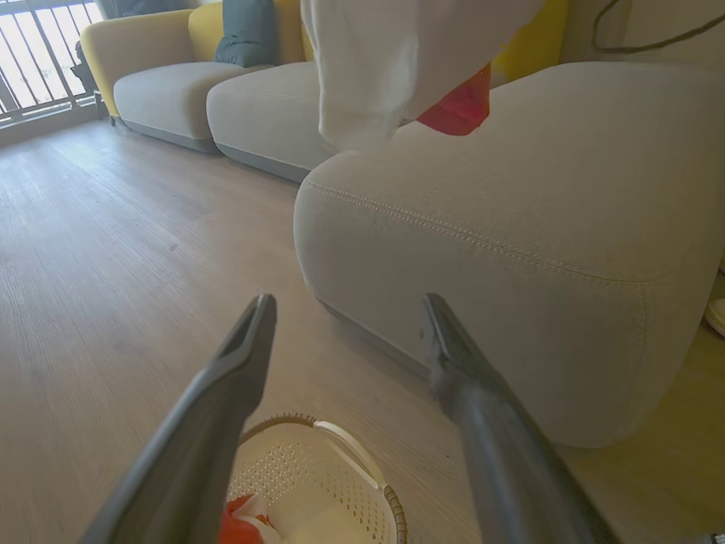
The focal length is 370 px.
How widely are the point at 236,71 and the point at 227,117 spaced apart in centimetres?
34.0

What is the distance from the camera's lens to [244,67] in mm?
1675

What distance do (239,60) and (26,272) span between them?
1.247 metres

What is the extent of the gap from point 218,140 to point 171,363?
1.088 m

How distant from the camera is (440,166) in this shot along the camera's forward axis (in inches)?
20.19

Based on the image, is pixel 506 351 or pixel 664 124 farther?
pixel 664 124

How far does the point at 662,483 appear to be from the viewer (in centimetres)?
50.8

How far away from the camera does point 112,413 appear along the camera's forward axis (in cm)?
66.8

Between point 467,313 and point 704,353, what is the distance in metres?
0.570

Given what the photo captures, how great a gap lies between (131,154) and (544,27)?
195.8cm

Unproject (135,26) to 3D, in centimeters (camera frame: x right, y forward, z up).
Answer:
(-132.1, 204.7, 142.7)

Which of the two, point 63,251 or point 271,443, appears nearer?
point 271,443

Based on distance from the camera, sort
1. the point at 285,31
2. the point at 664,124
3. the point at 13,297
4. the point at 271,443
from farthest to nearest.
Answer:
1. the point at 285,31
2. the point at 13,297
3. the point at 664,124
4. the point at 271,443

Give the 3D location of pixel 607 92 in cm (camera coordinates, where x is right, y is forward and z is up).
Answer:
(48.6, 71.8, 35.6)

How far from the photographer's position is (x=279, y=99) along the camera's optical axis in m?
1.174

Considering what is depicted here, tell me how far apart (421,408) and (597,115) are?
567mm

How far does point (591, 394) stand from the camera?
1.276 feet

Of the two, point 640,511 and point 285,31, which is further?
point 285,31

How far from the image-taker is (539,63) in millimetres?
1194

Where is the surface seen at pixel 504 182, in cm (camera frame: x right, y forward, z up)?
(17.4, 45.4, 11.0)

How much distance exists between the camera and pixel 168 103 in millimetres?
1653

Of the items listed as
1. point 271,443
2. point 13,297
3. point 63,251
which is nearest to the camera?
point 271,443

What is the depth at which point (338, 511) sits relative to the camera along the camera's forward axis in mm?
499
